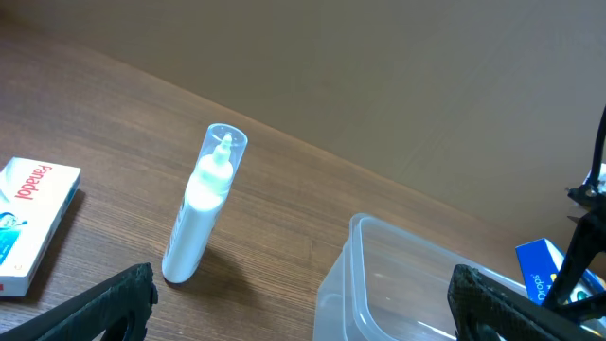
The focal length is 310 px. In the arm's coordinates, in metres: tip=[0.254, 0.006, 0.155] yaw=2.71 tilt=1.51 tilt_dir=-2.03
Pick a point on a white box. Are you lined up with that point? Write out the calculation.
White box: pixel (39, 184)
Spot straight below the gripper: below the image
Gap right in the image ≈ -0.172 m
Gap up in the image ≈ 0.142 m
Image right, in the arm's axes = (cos(yaw), sin(yaw)) = (cos(2.71), sin(2.71)) = (-0.908, 0.418)
Image up, in the arm's axes = (-sin(yaw), cos(yaw)) = (-0.418, -0.908)
Move = gap right × image right + gap up × image up = -0.172 × (-0.908, 0.418) + 0.142 × (-0.418, -0.908) = (0.097, -0.201) m
Target = tip + move = (0.254, 0.006) + (0.097, -0.201) = (0.351, -0.195) m
Distance to move = √(0.097² + (-0.201)²) = 0.223 m
Lined up (within 0.02 m)? 0.223 ≥ 0.02, so no
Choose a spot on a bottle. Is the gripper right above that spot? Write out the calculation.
Bottle: pixel (223, 145)
Spot straight below the gripper: below the image
Gap right in the image ≈ -0.044 m
Gap up in the image ≈ 0.135 m
Image right, in the arm's axes = (cos(yaw), sin(yaw)) = (cos(2.71), sin(2.71)) = (-0.908, 0.418)
Image up, in the arm's axes = (-sin(yaw), cos(yaw)) = (-0.418, -0.908)
Move = gap right × image right + gap up × image up = -0.044 × (-0.908, 0.418) + 0.135 × (-0.418, -0.908) = (-0.016, -0.141) m
Target = tip + move = (0.254, 0.006) + (-0.016, -0.141) = (0.238, -0.135) m
Distance to move = √((-0.016)² + (-0.141)²) = 0.142 m
Lined up (within 0.02 m)? 0.142 ≥ 0.02, so no
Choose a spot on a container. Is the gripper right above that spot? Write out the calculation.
Container: pixel (382, 303)
Spot straight below the gripper: below the image
Gap right in the image ≈ 0.167 m
Gap up in the image ≈ 0.152 m
Image right, in the arm's axes = (cos(yaw), sin(yaw)) = (cos(2.71), sin(2.71)) = (-0.908, 0.418)
Image up, in the arm's axes = (-sin(yaw), cos(yaw)) = (-0.418, -0.908)
Move = gap right × image right + gap up × image up = 0.167 × (-0.908, 0.418) + 0.152 × (-0.418, -0.908) = (-0.215, -0.068) m
Target = tip + move = (0.254, 0.006) + (-0.215, -0.068) = (0.039, -0.062) m
Distance to move = √((-0.215)² + (-0.068)²) = 0.225 m
Lined up (within 0.02 m)? 0.225 ≥ 0.02, so no
